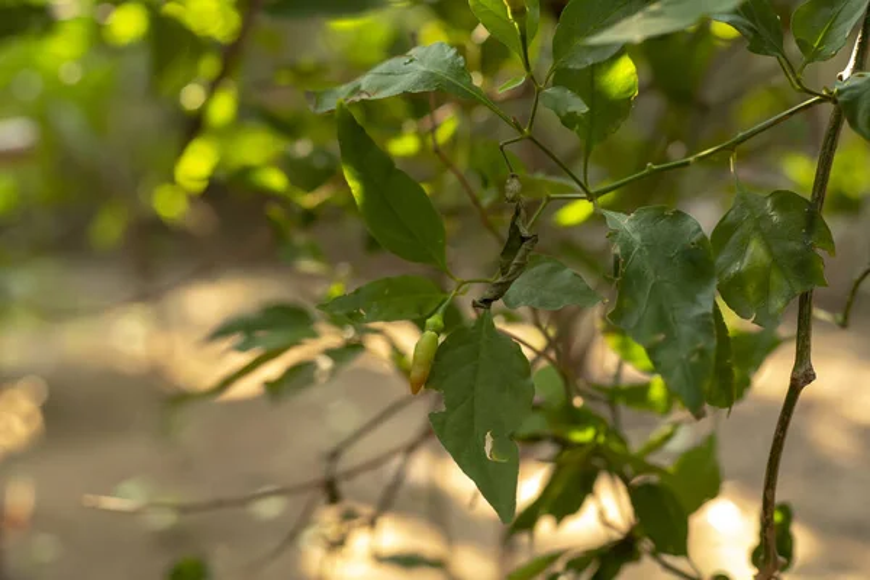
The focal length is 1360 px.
How long would the young green pod be if I held it up to a ruler? (Unit: centimeters) Roughly is fine. Spell it out. Answer: two centimetres
How wide is the green leaf @ x=483, y=406, for grasping purposes? (Unit: centimeters) Roughly is fine. Spell it out. Answer: three centimetres
What is the distance between the camera and the green leaf @ x=483, y=406? (Unit: centimeters) Roughly is fine. Spell it out. Answer: thirty-nine centimetres
longest dimension the green leaf @ x=483, y=406
(Unit: centimeters) Roughly is fine. Spell it out. Answer: six centimetres
The young green pod — depth? (Unit: centimeters) Roughly is fine. Spell it out. Answer: thirty-nine centimetres
